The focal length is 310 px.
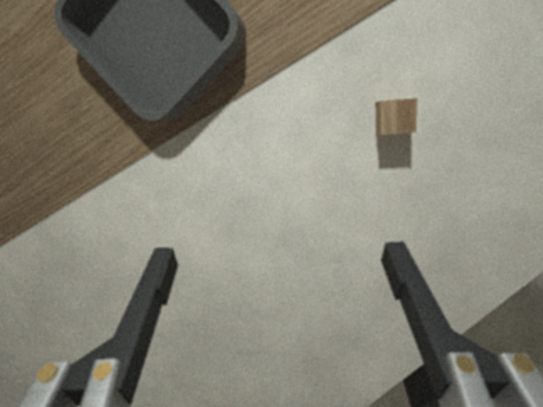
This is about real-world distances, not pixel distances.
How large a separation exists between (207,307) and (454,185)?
9.44 inches

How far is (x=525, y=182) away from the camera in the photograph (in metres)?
0.229

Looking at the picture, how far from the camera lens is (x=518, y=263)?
9.70 inches

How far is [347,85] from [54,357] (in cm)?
40.9

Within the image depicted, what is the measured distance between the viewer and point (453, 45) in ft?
0.686

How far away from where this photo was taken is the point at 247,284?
0.290 meters

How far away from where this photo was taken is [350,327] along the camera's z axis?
0.936ft

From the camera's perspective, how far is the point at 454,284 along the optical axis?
259 millimetres

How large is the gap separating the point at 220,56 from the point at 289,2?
68mm

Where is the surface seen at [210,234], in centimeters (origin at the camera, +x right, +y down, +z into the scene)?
(-5.4, 2.5, 28.2)

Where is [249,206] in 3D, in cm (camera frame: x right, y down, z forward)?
(-1.9, 0.0, 26.8)

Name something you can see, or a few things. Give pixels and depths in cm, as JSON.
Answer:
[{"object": "cube", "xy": [396, 117], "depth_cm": 20.8}, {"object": "tray", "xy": [149, 18], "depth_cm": 23.2}]

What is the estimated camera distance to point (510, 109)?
8.49 inches

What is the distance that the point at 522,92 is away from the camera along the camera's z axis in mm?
211
